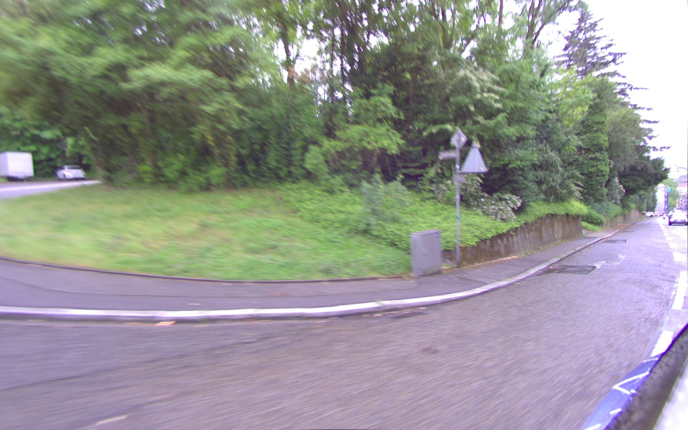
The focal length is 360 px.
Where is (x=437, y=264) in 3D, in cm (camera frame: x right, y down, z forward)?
(245, 129, 885)

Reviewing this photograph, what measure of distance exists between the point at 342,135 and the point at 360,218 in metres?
2.94

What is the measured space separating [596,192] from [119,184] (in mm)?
38413

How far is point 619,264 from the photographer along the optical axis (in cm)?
1068

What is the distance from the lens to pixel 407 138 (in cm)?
1358

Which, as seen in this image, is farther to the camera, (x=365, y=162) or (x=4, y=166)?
(x=4, y=166)

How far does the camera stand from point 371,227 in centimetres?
961

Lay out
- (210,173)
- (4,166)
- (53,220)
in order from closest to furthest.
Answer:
(53,220) → (210,173) → (4,166)

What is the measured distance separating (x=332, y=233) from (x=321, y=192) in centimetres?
206

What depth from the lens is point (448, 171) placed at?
1320cm

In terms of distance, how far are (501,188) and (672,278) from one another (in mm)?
6530

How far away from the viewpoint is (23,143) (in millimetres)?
39033

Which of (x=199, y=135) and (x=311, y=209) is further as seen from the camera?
(x=199, y=135)

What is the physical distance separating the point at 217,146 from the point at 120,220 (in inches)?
154

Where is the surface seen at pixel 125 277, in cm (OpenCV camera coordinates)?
(-376, 113, 627)

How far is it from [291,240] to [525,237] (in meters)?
9.98

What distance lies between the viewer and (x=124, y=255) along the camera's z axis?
6971mm

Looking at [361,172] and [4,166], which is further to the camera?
[4,166]

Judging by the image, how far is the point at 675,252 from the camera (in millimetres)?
13536

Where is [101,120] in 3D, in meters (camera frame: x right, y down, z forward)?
(-7.18, -2.63, 10.73)

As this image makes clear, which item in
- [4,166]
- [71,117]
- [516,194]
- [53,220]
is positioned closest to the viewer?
[53,220]

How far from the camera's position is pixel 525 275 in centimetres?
923

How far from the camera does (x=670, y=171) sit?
47.7 meters
